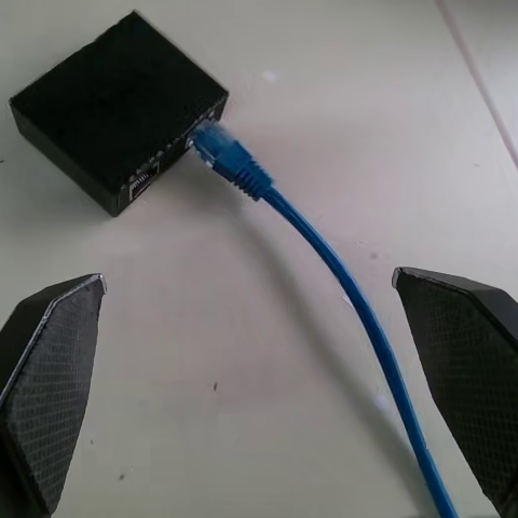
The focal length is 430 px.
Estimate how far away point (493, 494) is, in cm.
6.8
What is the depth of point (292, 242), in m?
0.149
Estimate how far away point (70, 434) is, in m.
0.076
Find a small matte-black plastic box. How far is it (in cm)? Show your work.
Location: (117, 109)
Edges: (69, 56), (173, 162)
Span in pixels = sqrt((173 - 69)**2 + (162 - 56)**2) = 148 px
Real span ~ 4.8 cm
Depth = focal length * real span / span in pixels = 430 * 4.8 / 148 = 13.9 cm
